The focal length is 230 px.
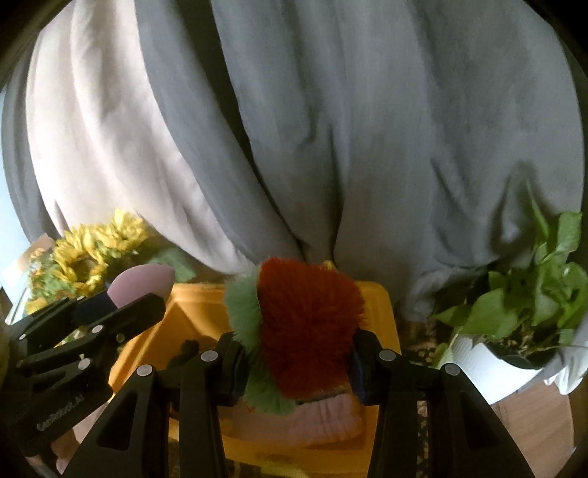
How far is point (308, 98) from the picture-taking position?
197 mm

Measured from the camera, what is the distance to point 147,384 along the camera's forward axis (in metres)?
0.056

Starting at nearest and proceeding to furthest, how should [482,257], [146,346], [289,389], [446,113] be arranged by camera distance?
1. [289,389]
2. [446,113]
3. [146,346]
4. [482,257]

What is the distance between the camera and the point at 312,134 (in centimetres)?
21.7

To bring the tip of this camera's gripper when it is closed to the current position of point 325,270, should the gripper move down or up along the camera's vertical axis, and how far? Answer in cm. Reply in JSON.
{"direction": "up", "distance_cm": 2.8}

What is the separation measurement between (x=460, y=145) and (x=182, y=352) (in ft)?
1.488

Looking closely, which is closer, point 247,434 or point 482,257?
point 247,434

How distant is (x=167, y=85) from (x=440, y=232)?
16.48 inches

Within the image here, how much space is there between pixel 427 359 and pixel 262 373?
1.018 feet

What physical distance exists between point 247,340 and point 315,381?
0.113 ft

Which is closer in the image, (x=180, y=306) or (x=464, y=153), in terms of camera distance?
(x=464, y=153)

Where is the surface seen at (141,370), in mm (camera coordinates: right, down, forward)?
(-58, 44, 62)

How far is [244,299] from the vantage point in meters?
0.092

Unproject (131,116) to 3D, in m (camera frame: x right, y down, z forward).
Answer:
(-0.258, -0.213, 0.234)

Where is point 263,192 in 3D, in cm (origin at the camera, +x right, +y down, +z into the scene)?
(-3.8, -6.8, 24.7)

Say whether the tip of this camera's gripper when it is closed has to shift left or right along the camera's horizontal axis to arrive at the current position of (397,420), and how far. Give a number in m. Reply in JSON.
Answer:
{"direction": "right", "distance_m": 0.027}

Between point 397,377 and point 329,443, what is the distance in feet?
0.647

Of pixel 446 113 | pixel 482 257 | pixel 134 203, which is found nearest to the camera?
pixel 446 113

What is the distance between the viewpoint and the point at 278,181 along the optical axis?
24.1 cm

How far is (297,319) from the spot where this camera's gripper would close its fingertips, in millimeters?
42

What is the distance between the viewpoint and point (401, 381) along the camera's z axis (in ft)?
0.201

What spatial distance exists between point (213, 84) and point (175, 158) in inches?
6.90

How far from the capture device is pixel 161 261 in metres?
0.297

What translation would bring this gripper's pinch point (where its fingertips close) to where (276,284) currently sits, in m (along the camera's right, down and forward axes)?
(-0.009, -0.023, -0.035)

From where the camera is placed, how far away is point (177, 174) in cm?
32.0

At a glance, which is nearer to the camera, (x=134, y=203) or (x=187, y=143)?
(x=187, y=143)

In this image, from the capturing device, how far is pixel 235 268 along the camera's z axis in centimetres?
39.9
